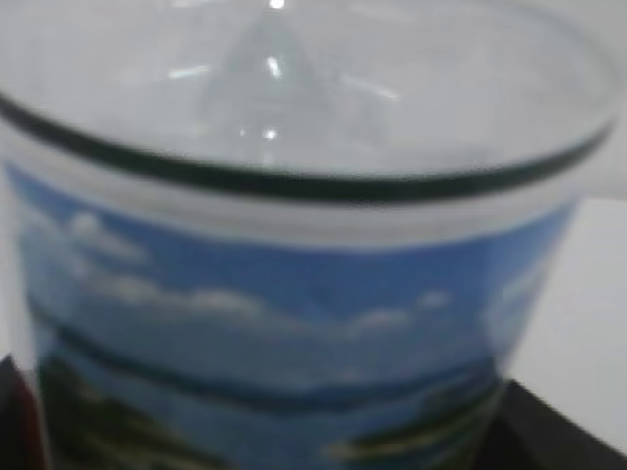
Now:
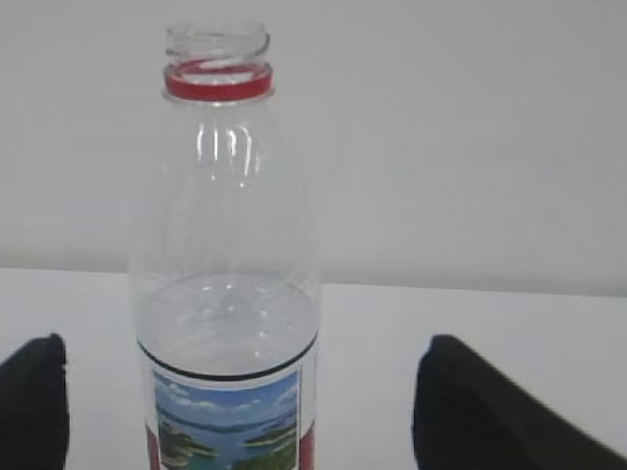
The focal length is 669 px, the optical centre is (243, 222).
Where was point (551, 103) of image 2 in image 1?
out of view
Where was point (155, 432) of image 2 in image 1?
moved
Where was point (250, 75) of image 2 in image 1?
out of view
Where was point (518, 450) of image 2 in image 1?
on the gripper
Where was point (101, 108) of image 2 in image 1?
out of view
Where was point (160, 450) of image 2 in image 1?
moved
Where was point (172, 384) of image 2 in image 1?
moved
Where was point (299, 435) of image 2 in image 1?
moved
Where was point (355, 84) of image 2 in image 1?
out of view
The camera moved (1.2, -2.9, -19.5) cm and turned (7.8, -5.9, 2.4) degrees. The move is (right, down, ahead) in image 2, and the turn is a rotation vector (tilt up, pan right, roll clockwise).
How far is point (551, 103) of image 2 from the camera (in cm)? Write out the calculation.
Same point in image 1: out of view, so can't triangulate
Depth by eye ≈ 42.0 cm
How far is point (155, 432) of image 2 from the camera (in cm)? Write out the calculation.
Same point in image 1: it moved, so can't triangulate
Depth by eye ≈ 22.9 cm
